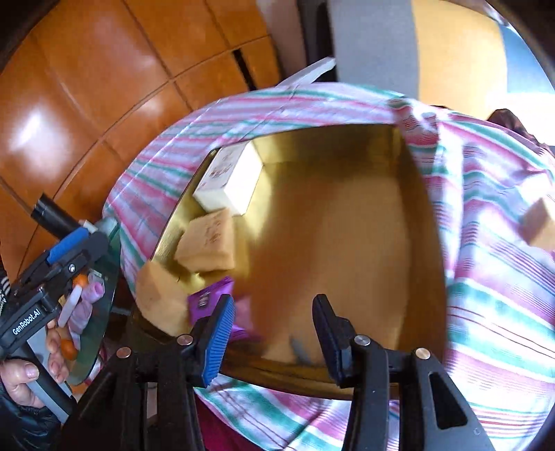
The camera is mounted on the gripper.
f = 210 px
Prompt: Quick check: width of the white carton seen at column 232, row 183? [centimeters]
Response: 7.2 centimeters.

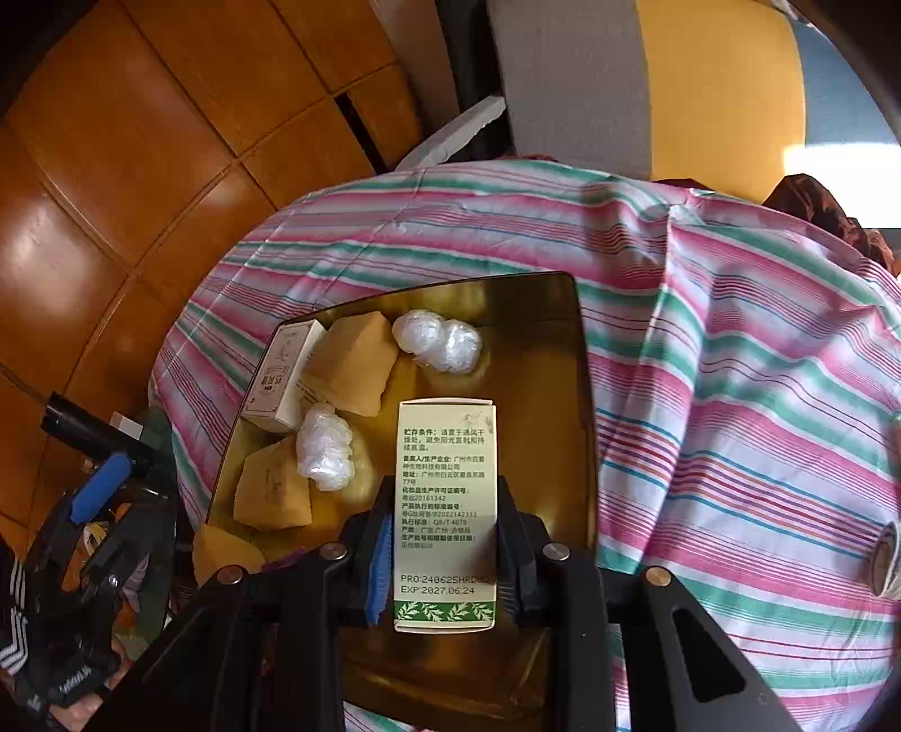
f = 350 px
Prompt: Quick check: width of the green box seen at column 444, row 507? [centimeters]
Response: 3.0 centimeters.

